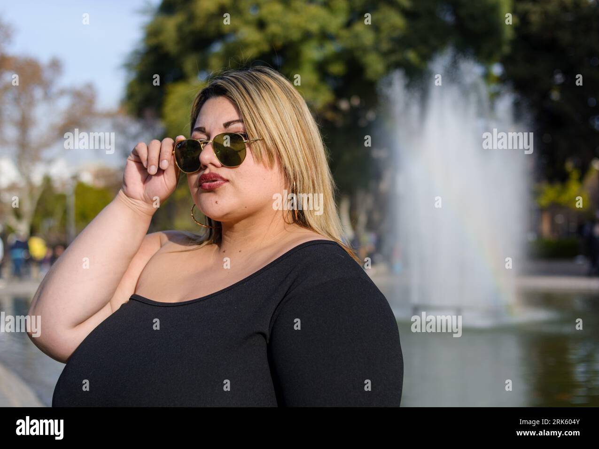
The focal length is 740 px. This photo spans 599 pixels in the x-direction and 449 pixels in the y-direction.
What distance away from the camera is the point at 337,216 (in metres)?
2.11

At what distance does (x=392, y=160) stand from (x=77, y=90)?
15.3m

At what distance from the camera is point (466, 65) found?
23856mm

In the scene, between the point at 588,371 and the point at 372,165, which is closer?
the point at 588,371

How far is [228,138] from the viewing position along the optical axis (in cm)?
193

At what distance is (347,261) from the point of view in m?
1.73

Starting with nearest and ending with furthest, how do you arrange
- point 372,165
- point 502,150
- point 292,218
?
point 292,218
point 502,150
point 372,165

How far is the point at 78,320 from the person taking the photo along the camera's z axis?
2038 mm

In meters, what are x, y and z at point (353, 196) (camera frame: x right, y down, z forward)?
(2.10, -1.09, 28.43)

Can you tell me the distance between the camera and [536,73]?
2788 cm

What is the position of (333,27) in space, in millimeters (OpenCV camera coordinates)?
(1049, -6098, 22893)

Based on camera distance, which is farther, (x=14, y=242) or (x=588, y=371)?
(x=14, y=242)

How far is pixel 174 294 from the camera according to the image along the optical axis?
1.97m

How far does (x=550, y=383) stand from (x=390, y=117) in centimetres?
1842

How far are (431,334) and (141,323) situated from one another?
9326 millimetres

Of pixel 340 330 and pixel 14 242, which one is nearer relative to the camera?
pixel 340 330

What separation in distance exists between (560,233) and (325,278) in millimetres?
79359

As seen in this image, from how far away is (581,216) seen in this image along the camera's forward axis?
209 feet

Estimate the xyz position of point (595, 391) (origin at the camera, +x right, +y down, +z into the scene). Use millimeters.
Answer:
(2636, 1490, 6588)

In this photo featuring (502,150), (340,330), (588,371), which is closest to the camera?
(340,330)

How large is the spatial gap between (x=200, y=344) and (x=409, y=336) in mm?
8956

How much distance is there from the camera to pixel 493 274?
1645 centimetres

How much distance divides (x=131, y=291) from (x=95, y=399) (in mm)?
404
